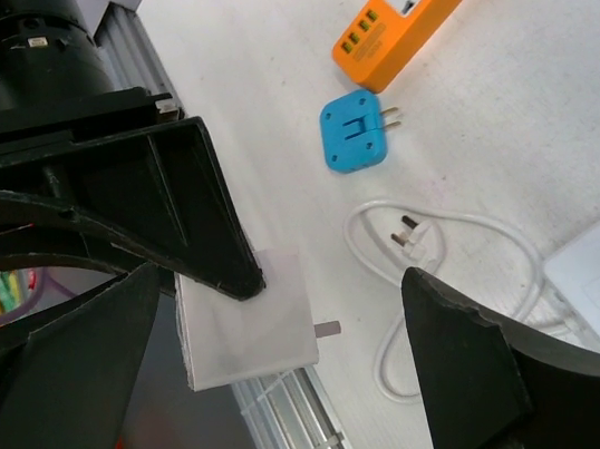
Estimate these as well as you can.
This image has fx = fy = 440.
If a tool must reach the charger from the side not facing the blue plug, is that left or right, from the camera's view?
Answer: left
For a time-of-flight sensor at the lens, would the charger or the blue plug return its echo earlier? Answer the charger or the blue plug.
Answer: the charger
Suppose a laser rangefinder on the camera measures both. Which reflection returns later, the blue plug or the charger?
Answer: the blue plug
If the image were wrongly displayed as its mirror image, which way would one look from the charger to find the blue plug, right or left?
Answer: left
